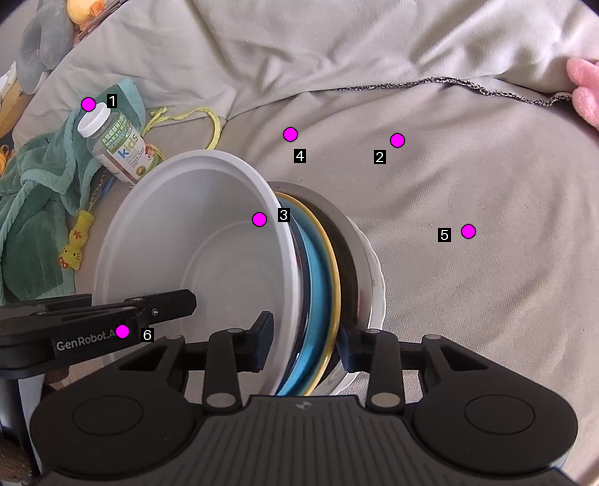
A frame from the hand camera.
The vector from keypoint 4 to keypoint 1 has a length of 48 centimeters.
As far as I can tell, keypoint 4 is 33 centimeters from the camera.
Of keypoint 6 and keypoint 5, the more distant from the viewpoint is keypoint 5.
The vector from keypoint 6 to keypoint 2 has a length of 30 centimeters.
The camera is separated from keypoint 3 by 15 centimeters.
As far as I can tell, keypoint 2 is 28 centimeters from the camera.
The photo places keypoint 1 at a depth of 40 centimeters.
